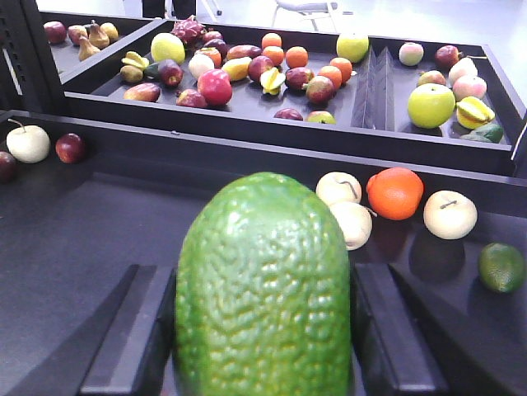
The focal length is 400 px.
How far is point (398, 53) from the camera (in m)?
1.452
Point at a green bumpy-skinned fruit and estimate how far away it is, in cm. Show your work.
Location: (262, 285)
Edge pixels: (176, 284), (348, 284)
Span in the image = 348 - 176 = 172 px
Physical span: about 4.7 cm
Distance from the camera = focal length * physical span / span in the image = 400 * 4.7 / 172 = 10.9 cm
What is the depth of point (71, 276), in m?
0.654
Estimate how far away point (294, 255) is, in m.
0.106
